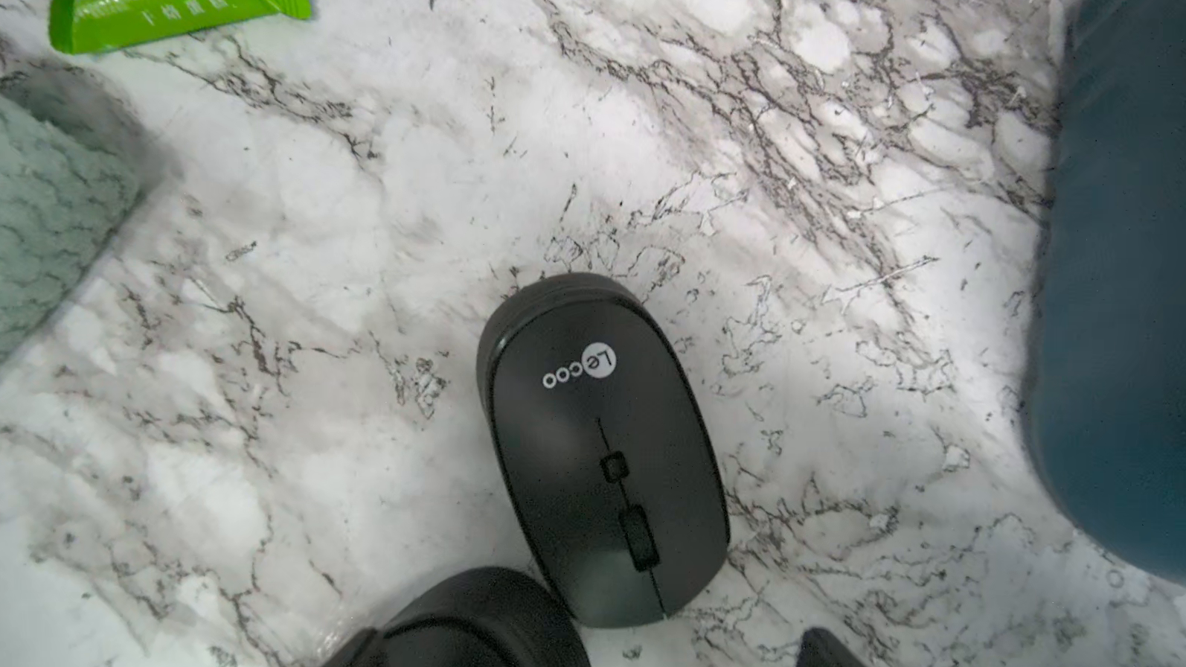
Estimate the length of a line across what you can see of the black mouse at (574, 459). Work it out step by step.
True span ~ 5.8 cm
Edges: (506, 485), (699, 412)
Span in the image = sqrt((699 - 506)**2 + (485 - 412)**2) = 206 px
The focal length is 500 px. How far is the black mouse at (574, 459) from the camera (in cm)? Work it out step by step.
Depth = focal length * true span / span in the image = 500 * 5.8 / 206 = 14.1 cm
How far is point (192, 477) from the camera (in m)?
0.159
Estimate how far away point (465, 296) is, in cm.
17.4
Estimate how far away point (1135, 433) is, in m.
0.129
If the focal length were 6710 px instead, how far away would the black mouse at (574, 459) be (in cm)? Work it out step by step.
Depth = focal length * true span / span in the image = 6710 * 5.8 / 206 = 188.9 cm
